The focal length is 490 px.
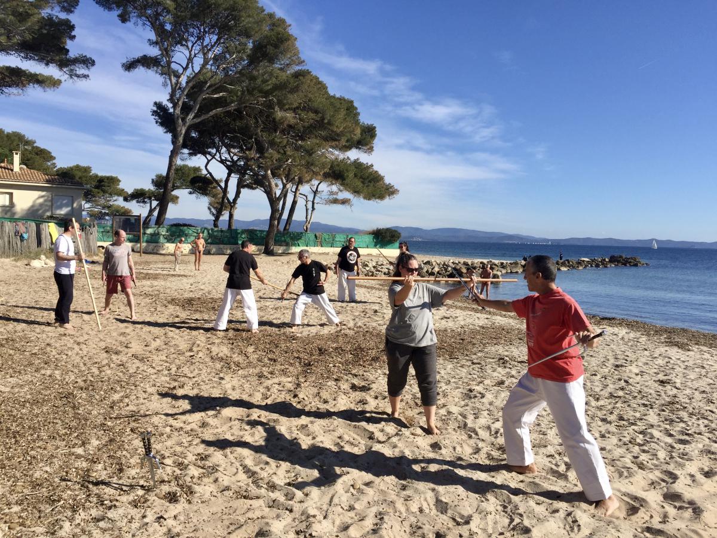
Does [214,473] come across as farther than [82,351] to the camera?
No

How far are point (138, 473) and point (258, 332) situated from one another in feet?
18.0

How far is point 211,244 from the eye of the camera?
3619 cm

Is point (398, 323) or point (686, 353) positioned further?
point (686, 353)

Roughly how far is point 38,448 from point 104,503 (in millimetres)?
1257

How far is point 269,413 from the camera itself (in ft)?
18.1

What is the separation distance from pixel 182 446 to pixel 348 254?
8.74 m

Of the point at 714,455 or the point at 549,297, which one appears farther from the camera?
the point at 714,455

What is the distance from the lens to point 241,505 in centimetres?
364

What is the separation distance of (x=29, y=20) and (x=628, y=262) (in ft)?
232

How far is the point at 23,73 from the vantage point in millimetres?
23344

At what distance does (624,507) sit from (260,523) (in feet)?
9.20

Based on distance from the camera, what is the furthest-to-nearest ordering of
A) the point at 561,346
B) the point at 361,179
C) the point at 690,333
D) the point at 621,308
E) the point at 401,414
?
the point at 361,179 > the point at 621,308 > the point at 690,333 > the point at 401,414 > the point at 561,346

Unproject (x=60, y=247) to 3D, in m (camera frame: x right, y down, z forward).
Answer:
(-5.17, -0.38, 8.46)

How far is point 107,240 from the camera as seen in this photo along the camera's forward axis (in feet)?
105

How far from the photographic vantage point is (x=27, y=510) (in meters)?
3.39

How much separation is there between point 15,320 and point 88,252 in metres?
16.5

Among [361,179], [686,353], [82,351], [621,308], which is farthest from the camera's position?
[361,179]

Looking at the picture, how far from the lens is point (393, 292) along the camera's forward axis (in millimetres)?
4793

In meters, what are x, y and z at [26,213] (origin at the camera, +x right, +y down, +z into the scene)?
(-22.07, -3.68, 32.47)

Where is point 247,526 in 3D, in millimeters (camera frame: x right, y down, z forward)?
(-765, 1779, 3369)

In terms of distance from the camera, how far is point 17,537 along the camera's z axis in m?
3.10

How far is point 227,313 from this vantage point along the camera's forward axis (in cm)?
930
